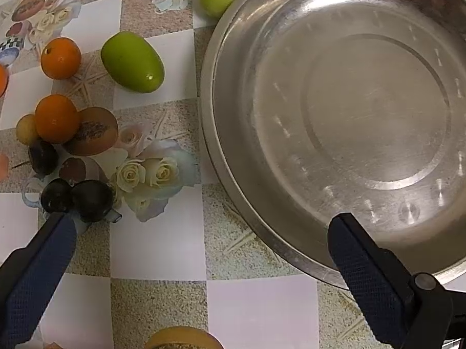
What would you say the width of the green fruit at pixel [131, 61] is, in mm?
Roughly 35 millimeters.
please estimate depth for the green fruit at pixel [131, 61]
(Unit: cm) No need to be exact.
Roughly 20 centimeters.
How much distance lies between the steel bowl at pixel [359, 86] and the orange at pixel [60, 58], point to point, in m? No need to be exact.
Roughly 0.23 meters.
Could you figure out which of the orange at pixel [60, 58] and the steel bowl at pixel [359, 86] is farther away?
The orange.
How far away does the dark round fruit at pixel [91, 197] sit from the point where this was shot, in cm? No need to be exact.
Roughly 19 centimeters.
